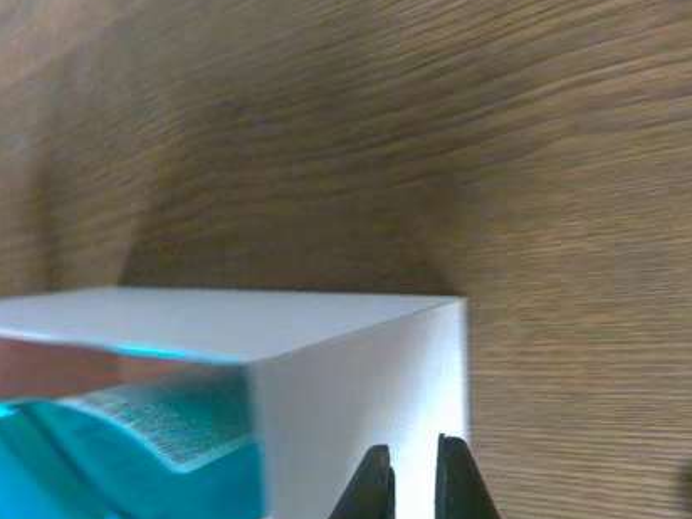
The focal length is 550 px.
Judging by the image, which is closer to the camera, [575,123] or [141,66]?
[575,123]

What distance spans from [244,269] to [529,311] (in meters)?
0.12

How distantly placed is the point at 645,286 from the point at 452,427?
7.3 cm

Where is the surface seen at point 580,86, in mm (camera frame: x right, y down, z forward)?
(67, -49, 151)

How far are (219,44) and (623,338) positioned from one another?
0.633 ft

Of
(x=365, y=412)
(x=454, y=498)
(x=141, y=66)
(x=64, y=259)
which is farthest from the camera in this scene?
(x=64, y=259)

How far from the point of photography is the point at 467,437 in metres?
0.18

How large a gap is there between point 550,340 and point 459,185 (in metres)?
0.06

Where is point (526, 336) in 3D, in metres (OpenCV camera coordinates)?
(0.056, 0.024, 0.165)

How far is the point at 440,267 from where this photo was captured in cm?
18.1

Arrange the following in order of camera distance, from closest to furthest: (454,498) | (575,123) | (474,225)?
(454,498)
(575,123)
(474,225)

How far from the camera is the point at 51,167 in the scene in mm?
318

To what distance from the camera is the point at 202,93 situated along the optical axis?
0.24 metres

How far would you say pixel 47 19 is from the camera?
308mm

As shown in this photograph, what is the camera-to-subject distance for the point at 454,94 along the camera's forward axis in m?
0.17

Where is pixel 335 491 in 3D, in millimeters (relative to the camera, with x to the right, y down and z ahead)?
(-2, 53, 123)

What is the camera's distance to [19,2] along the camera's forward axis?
32.4cm

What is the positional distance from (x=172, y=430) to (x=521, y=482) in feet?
0.36

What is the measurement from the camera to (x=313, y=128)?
20.8cm

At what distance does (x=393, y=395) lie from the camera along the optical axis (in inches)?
5.53

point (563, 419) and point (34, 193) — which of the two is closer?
point (563, 419)

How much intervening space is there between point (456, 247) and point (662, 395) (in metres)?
0.07

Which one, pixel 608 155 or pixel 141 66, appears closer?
pixel 608 155
